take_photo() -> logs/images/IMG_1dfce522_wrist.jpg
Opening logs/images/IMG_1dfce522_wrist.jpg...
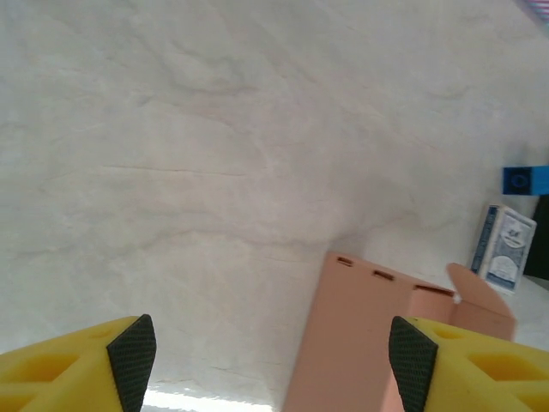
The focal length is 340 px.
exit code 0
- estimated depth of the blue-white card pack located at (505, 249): 0.367 metres
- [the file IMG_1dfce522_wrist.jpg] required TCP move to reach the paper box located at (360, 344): 0.064 metres to the right, 0.120 metres down and 0.103 metres forward
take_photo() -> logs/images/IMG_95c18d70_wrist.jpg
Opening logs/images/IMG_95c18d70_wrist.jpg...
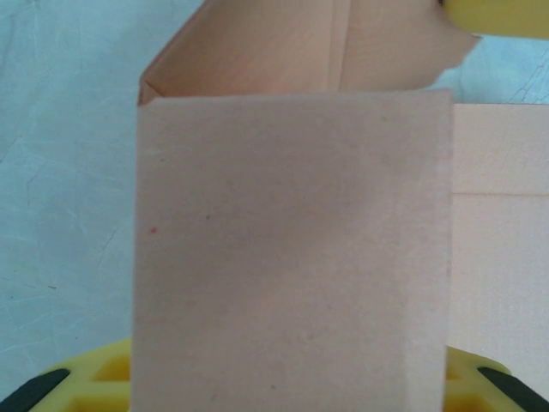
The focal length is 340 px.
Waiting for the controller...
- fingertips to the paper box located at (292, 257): 0.002 metres to the right, 0.050 metres up and 0.036 metres back
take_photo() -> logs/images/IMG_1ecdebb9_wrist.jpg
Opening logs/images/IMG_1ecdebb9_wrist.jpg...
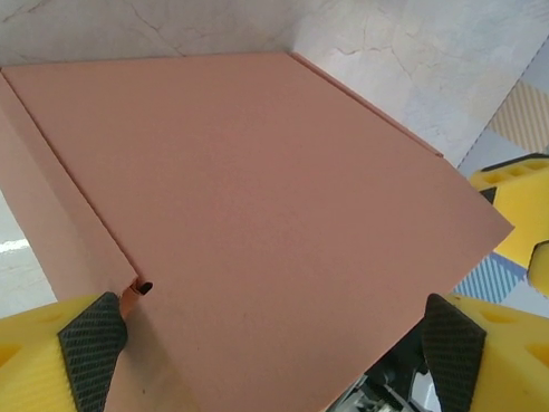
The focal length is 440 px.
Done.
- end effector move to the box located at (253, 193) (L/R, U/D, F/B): 0.005 metres to the left, 0.002 metres up and 0.046 metres forward
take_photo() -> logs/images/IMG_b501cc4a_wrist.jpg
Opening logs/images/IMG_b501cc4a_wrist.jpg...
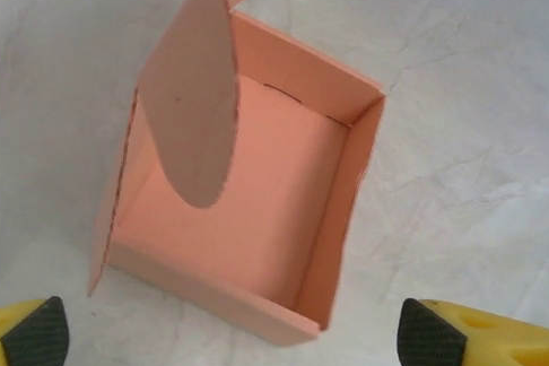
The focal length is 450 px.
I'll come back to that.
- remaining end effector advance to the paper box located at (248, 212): 0.137 metres
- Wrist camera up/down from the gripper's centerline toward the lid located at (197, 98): Up
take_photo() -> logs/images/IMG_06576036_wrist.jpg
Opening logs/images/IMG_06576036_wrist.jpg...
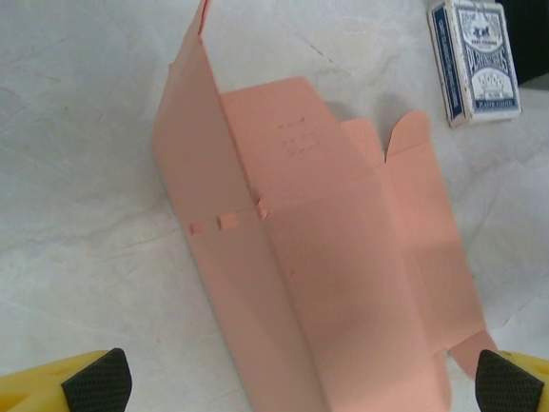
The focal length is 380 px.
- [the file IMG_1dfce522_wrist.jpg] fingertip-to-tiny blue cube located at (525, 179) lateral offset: 0.280 metres to the right
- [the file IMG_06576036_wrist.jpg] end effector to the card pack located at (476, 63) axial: 0.232 metres
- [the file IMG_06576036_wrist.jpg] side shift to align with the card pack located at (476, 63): 0.131 metres to the right
